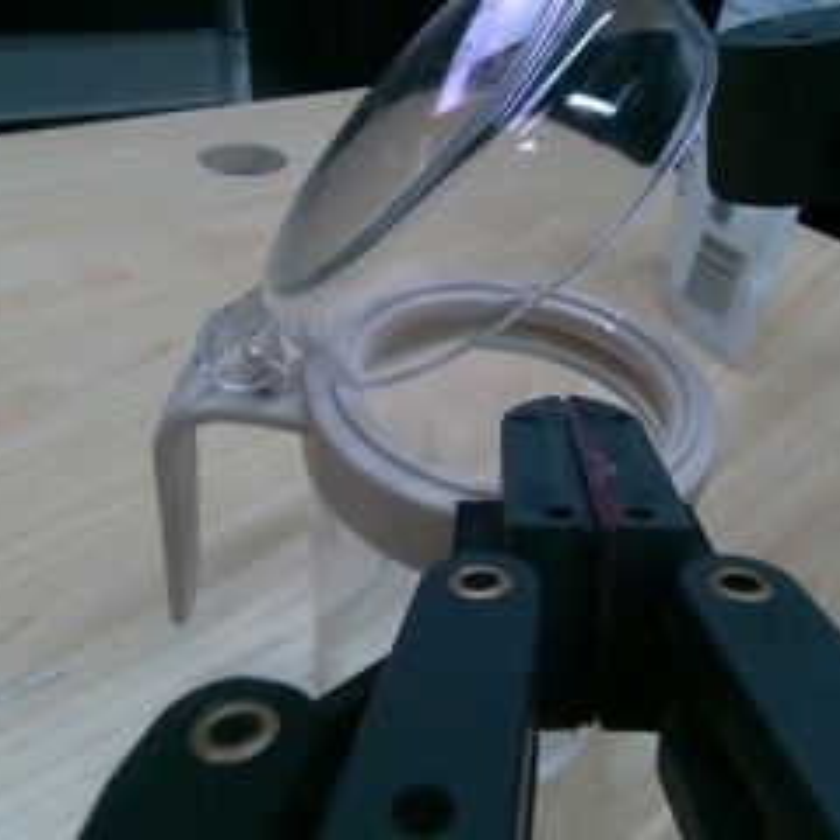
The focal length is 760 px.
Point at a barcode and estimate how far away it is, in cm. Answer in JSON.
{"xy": [715, 278], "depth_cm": 33.2}
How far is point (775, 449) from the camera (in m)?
0.29
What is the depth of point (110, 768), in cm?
16.9
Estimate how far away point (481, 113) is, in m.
0.11
